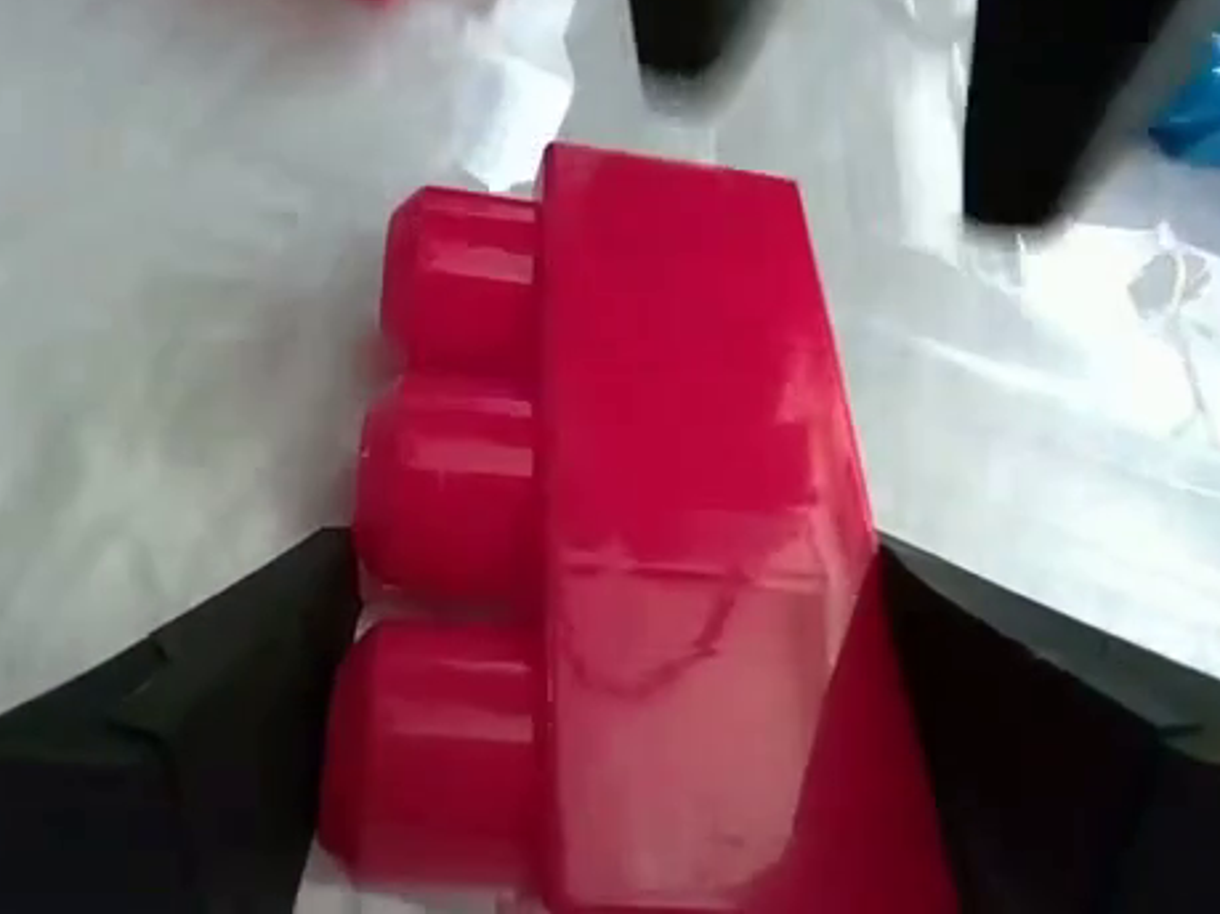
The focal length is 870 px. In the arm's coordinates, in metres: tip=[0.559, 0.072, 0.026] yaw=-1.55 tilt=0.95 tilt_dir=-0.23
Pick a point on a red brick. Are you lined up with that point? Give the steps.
Red brick: pixel (620, 532)
Spot straight below the gripper: (594, 583)
Offset right in the picture: about -0.005 m (as if seen from straight overhead; perspective puts the point's pixel right of the landing spot)
Offset up in the picture: about -0.002 m
Picture right, in the arm's axes = (cos(yaw), sin(yaw)) = (cos(-1.55), sin(-1.55)) = (0.021, -1.000)
Picture up, in the arm's axes = (-sin(yaw), cos(yaw)) = (1.000, 0.021)
Move = offset right * picture right + offset up * picture up = -0.005 * (0.021, -1.000) + (-0.002) * (1.000, 0.021) = (-0.002, 0.005) m
Target = tip + move = (0.559, 0.072) + (-0.002, 0.005) = (0.557, 0.077) m
Distance to move = sqrt((-0.002)^2 + 0.005^2) = 0.005 m
Lined up (within 0.02 m)? 0.005 < 0.02, so yes
